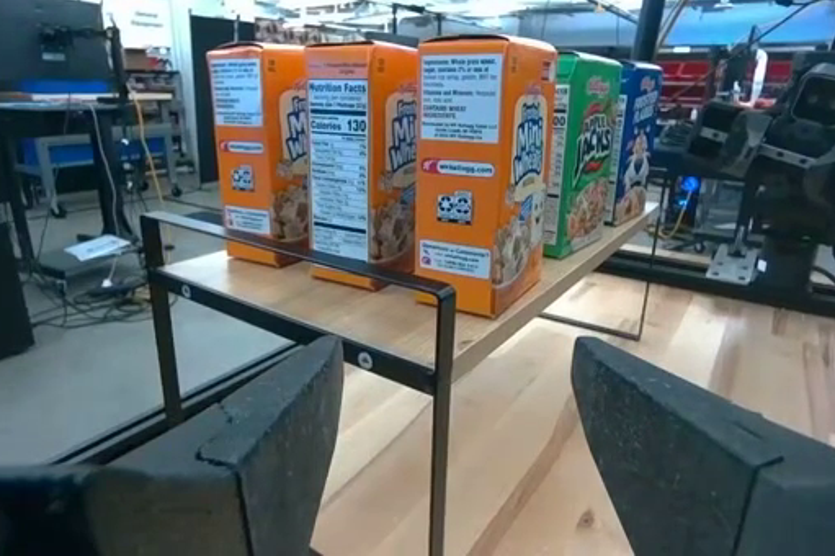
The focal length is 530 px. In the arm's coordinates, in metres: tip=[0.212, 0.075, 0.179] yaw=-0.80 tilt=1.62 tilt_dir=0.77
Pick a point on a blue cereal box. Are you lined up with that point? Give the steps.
Blue cereal box: pixel (641, 74)
Going straight down, the gripper lands: below the picture
Error right in the picture ~ 0.159 m
Error up in the picture ~ 0.323 m
Picture right, in the arm's axes = (cos(yaw), sin(yaw)) = (cos(-0.80), sin(-0.80)) = (0.697, -0.717)
Picture up, in the arm's axes = (-sin(yaw), cos(yaw)) = (0.717, 0.697)
Move = error right * picture right + error up * picture up = 0.159 * (0.697, -0.717) + 0.323 * (0.717, 0.697) = (0.342, 0.111) m
New position = tip + move = (0.212, 0.075) + (0.342, 0.111) = (0.554, 0.186) m
Distance to move = sqrt(0.342**2 + 0.111**2) = 0.360 m
Lined up (within 0.02 m)? 0.360 >= 0.02, so no
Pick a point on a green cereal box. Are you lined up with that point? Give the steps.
Green cereal box: pixel (587, 72)
Going straight down, the gripper lands: below the picture
Error right in the picture ~ 0.091 m
Error up in the picture ~ 0.234 m
Picture right, in the arm's axes = (cos(yaw), sin(yaw)) = (cos(-0.80), sin(-0.80)) = (0.697, -0.717)
Picture up, in the arm's axes = (-sin(yaw), cos(yaw)) = (0.717, 0.697)
Move = error right * picture right + error up * picture up = 0.091 * (0.697, -0.717) + 0.234 * (0.717, 0.697) = (0.231, 0.098) m
New position = tip + move = (0.212, 0.075) + (0.231, 0.098) = (0.443, 0.173) m
Distance to move = sqrt(0.231**2 + 0.098**2) = 0.251 m
Lined up (within 0.02 m)? 0.251 >= 0.02, so no
